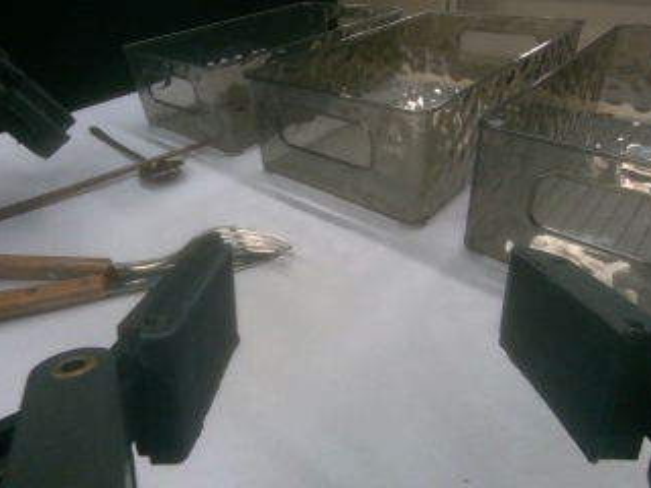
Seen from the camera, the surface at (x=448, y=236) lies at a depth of 0.273 meters.
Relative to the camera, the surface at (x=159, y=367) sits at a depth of 0.064 meters.
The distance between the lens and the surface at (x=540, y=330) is 0.086 meters.
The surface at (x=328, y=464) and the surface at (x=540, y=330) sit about 0.110 meters from each other.
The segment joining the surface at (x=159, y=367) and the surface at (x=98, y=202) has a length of 0.317 meters.
